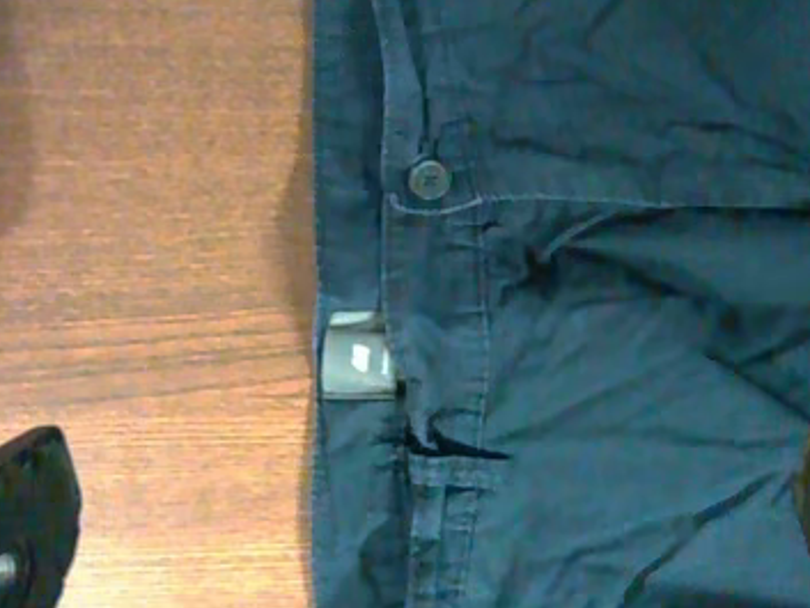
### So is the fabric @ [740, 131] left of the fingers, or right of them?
In the photo, the fabric @ [740, 131] is found to the right of the gripper.

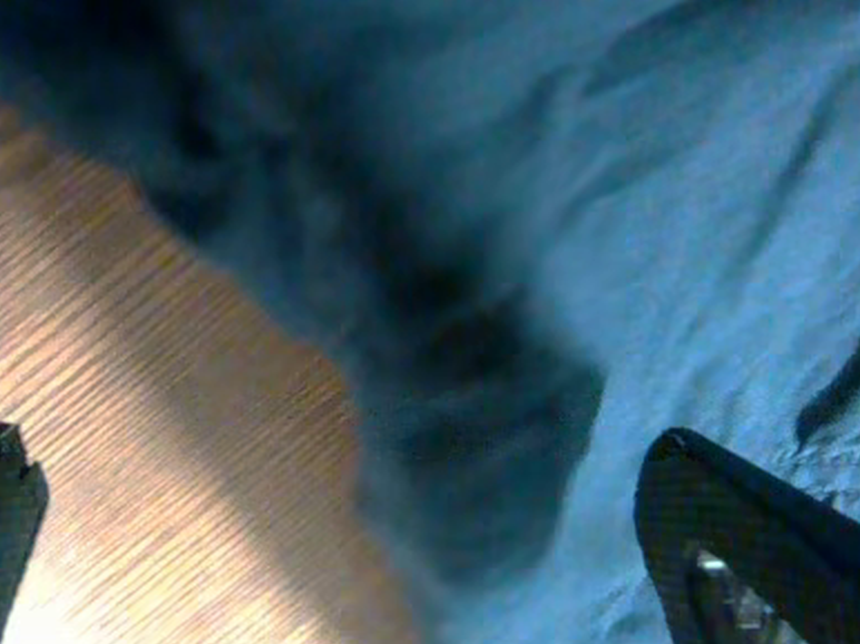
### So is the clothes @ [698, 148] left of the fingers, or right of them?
In the photo, the clothes @ [698, 148] is found to the right of the gripper.

